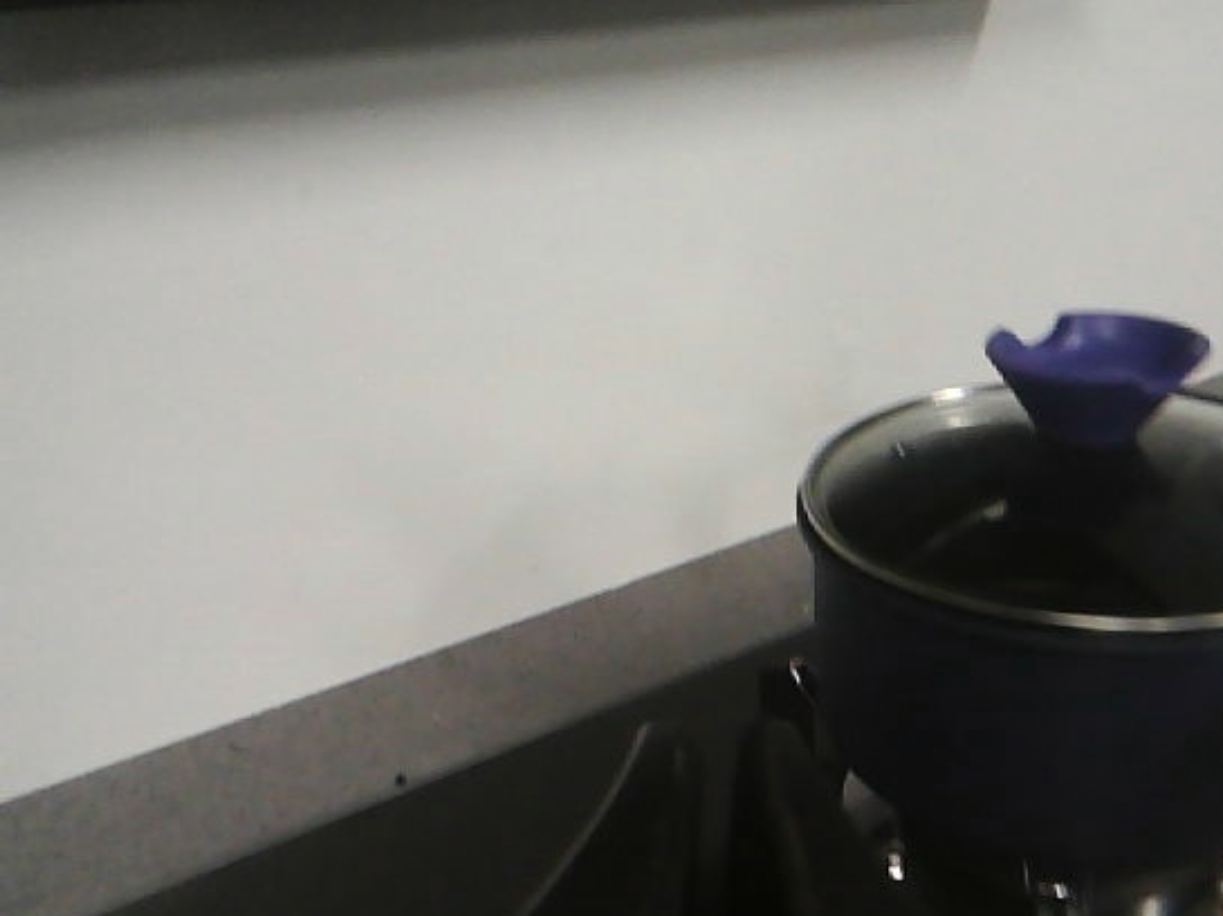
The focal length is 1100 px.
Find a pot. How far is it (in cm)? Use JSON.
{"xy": [1093, 575], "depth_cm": 27.8}
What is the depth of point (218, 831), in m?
0.437
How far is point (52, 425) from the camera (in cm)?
41.8
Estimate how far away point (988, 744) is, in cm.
28.9
